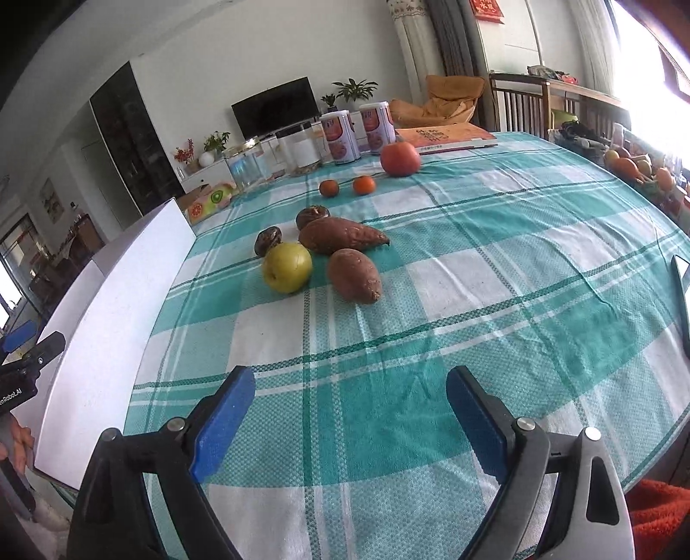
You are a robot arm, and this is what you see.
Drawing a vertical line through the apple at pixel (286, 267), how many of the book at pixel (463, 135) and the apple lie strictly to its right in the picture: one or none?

one

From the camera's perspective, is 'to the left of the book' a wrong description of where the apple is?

no

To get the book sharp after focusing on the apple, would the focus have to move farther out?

yes

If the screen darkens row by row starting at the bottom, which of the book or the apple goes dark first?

the apple

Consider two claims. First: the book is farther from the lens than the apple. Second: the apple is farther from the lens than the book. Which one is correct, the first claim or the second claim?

the first claim

